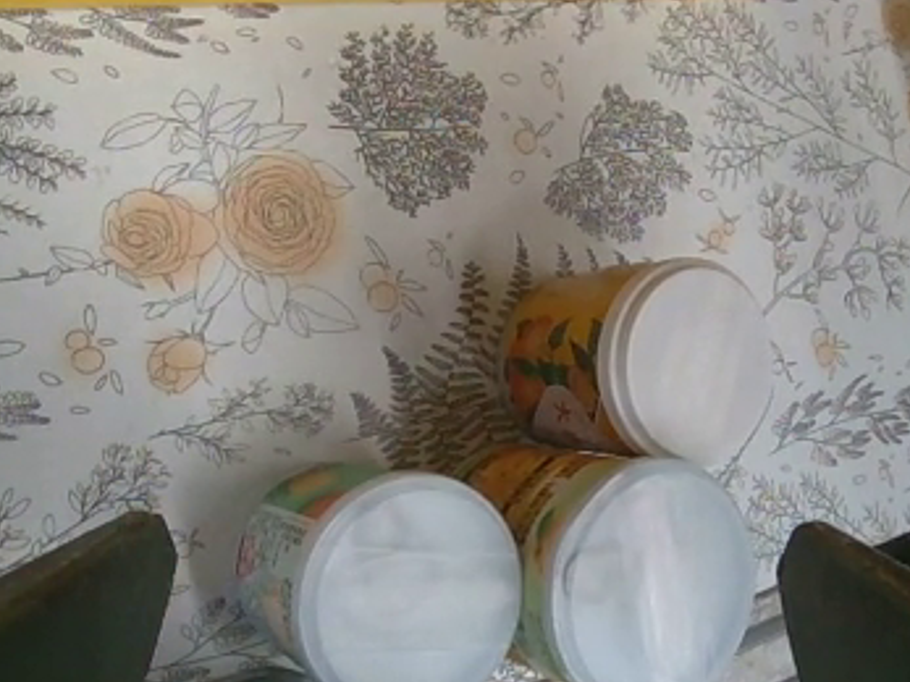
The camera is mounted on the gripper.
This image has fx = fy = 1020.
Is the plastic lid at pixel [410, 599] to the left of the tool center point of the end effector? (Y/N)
Y
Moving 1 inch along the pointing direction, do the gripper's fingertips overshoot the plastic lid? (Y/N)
N
